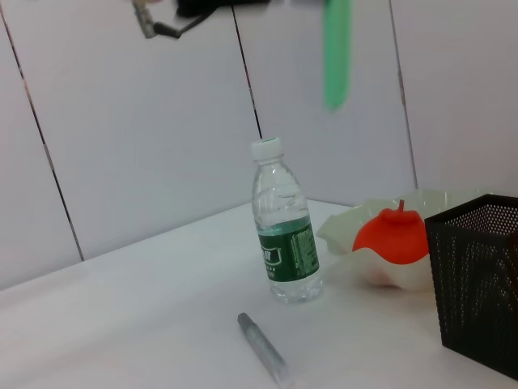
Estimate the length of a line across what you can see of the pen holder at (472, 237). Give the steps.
Actual size ≈ 12.1 cm
Edge pixels: (471, 201), (471, 358)
Apparent size = 358 − 201 = 157 px
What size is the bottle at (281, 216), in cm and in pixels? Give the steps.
Actual size ≈ 17.6 cm
Edge pixels: (265, 139), (299, 301)
Apparent size = √((299 − 265)² + (301 − 139)²) = 166 px
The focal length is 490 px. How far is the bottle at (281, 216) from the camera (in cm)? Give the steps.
Depth = focal length × actual size / apparent size = 490 × 17.6 / 166 = 52.0 cm
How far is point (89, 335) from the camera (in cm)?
56.8
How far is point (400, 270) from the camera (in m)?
0.460
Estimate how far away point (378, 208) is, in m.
0.637
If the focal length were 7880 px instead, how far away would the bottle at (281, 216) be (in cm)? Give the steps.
Depth = focal length × actual size / apparent size = 7880 × 17.6 / 166 = 835.5 cm
